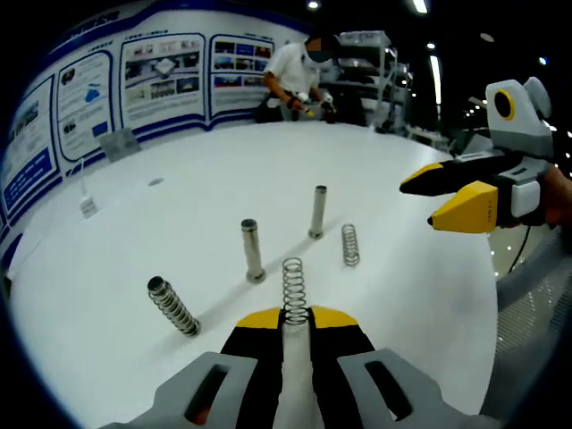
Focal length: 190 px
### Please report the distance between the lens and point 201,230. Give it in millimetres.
211 mm.

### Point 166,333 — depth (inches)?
4.1 in.

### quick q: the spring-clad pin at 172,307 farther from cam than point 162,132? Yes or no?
No.

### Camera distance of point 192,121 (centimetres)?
170.7 cm.

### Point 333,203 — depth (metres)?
0.276 m.

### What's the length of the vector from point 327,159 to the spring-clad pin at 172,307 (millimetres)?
460 mm.

